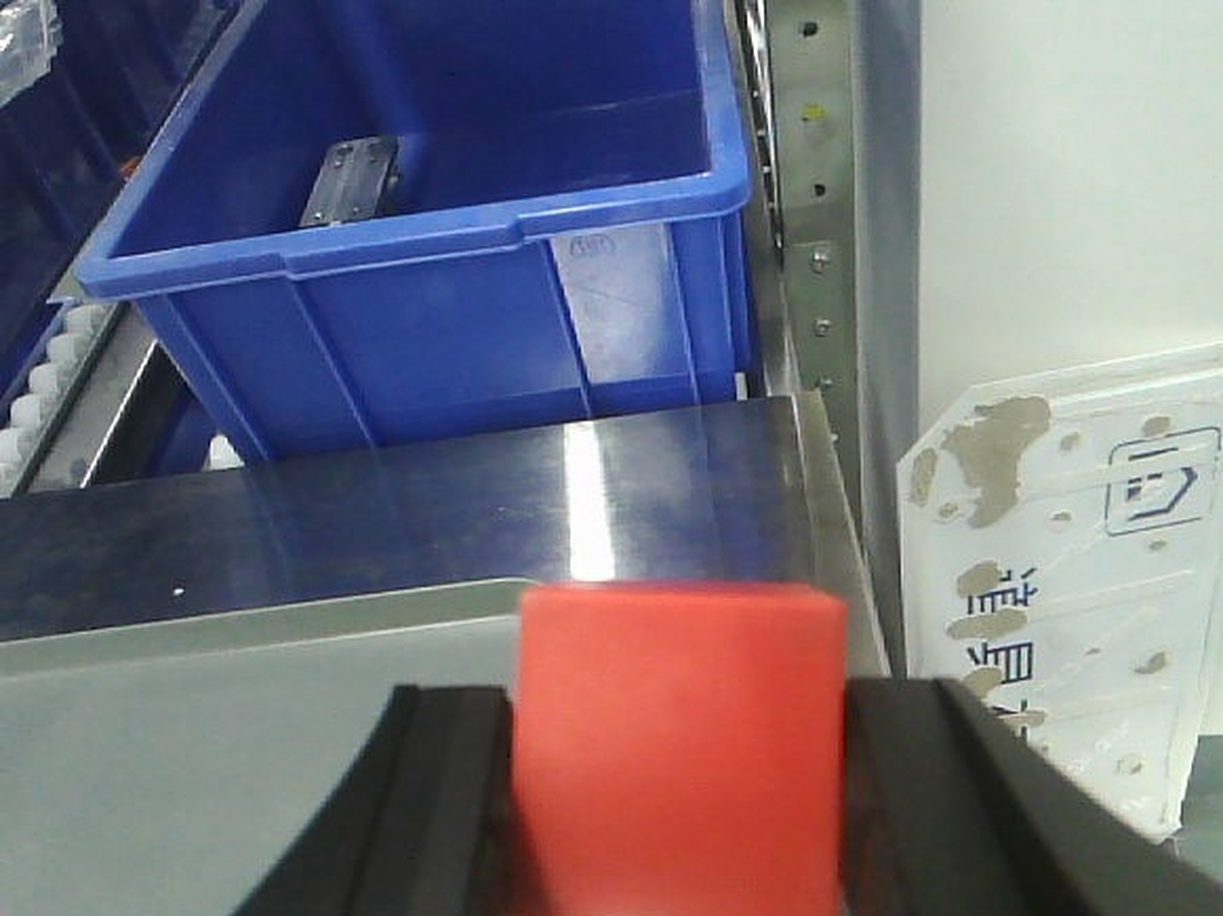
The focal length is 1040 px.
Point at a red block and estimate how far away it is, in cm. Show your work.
Pixel: (680, 704)
Edges: (515, 752), (841, 762)
Size in pixels = √((841 - 515)² + (762 - 752)²) = 326 px
Real size ≈ 3.3 cm
Distance = focal length · real size / size in pixels = 1040 · 3.3 / 326 = 10.5 cm
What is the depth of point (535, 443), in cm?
58.8
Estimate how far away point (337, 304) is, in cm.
54.7
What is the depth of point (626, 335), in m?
0.57
